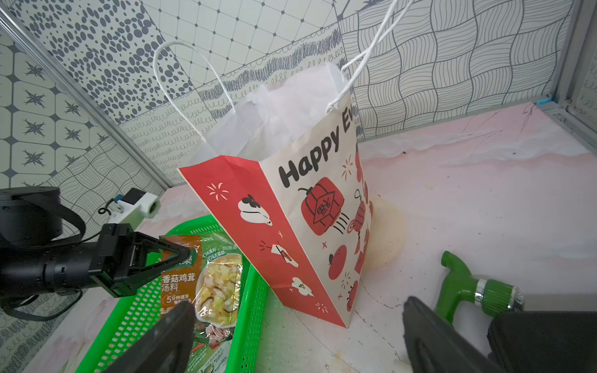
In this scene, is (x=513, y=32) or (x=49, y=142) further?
(x=49, y=142)

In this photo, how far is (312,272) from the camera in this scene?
23.1 centimetres

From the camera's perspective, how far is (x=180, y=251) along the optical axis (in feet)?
1.107

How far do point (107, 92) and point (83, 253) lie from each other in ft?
2.072

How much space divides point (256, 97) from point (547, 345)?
15.64 inches

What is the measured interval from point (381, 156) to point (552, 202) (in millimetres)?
278

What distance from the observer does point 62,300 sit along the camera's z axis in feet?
1.988

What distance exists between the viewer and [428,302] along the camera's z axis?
0.290 metres

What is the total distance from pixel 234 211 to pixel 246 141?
129mm

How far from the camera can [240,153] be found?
30.5 cm

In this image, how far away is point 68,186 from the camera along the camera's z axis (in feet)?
2.128

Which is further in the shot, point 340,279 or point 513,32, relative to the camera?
point 513,32

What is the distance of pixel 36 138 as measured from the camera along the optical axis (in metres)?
0.602

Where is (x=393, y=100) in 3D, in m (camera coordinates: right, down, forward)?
(0.232, -0.196, 0.539)

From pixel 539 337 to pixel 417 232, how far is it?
0.179 meters

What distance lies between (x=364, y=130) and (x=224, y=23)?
0.419 meters

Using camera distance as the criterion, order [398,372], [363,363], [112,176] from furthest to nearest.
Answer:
[112,176] → [363,363] → [398,372]

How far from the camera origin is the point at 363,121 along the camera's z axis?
0.589 m

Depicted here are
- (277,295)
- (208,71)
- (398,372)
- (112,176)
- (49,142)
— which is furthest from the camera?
(112,176)

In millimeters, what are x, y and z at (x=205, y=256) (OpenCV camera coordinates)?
(-145, 101, 342)

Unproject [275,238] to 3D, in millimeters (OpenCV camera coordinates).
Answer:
(-23, 49, 227)

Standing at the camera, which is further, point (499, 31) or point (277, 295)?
point (499, 31)

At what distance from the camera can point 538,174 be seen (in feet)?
1.138
